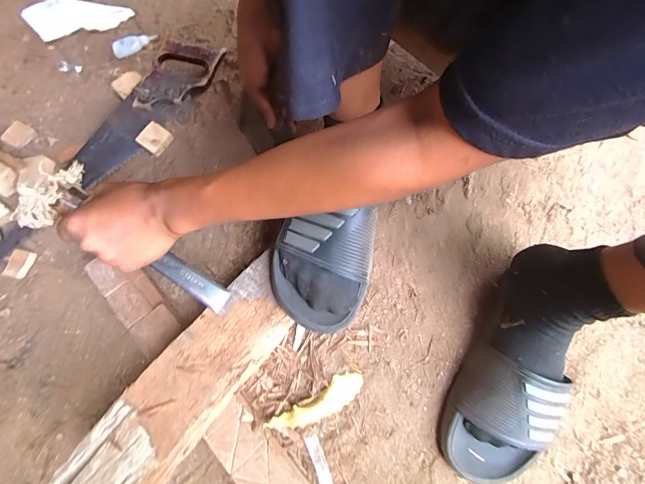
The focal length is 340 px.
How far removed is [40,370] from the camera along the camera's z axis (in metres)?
0.447

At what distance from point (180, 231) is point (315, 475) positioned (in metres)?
0.303

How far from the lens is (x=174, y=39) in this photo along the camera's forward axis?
567 millimetres

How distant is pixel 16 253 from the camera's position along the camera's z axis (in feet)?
1.648

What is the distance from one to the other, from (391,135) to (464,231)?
308mm

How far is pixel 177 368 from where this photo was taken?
0.342 m

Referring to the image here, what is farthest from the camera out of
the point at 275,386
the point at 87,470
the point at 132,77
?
the point at 132,77

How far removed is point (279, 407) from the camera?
40.7cm

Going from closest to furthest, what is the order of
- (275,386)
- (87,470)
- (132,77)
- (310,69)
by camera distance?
(310,69) → (87,470) → (275,386) → (132,77)

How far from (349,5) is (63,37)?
27.24 inches

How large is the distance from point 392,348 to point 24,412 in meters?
0.469

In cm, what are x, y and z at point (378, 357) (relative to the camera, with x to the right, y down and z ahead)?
(7.0, 14.2, 42.7)

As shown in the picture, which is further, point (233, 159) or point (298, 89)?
point (233, 159)

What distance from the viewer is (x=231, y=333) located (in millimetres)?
359

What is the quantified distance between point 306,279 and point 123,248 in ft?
0.565

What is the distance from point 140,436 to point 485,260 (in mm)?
441

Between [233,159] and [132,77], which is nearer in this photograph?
[233,159]

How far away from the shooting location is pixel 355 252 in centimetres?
34.1

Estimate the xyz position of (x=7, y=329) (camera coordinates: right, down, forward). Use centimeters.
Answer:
(-43.1, 12.0, 47.1)

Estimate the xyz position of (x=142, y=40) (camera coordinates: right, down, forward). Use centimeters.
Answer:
(-33.8, -37.8, 64.8)

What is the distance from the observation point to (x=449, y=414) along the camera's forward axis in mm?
399

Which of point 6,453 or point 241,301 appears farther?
point 6,453

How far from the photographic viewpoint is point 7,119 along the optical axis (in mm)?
584
